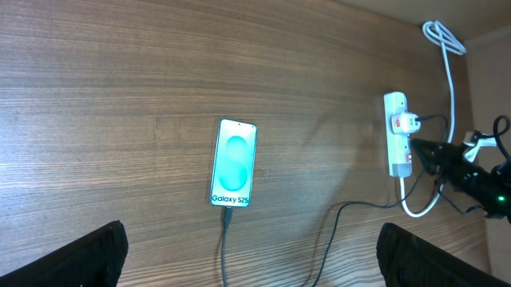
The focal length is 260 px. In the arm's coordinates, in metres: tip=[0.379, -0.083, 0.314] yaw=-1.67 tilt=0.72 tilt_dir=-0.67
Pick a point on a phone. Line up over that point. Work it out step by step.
Phone: pixel (236, 138)
Spot straight below the gripper: (161, 191)
Offset right in the image ≈ 0.118 m
Offset up in the image ≈ 0.089 m
Image right, in the arm's axes = (cos(yaw), sin(yaw)) = (cos(-1.67), sin(-1.67)) = (-0.099, -0.995)
Image up, in the arm's axes = (-sin(yaw), cos(yaw)) = (0.995, -0.099)
Move = offset right × image right + offset up × image up = 0.118 × (-0.099, -0.995) + 0.089 × (0.995, -0.099) = (0.077, -0.126) m
New position = tip + move = (0.379, -0.083) + (0.077, -0.126) = (0.456, -0.209) m
Distance to move = √(0.077² + (-0.126)²) = 0.148 m
Lined up already (within 0.02 m)? 0.148 ≥ 0.02, so no
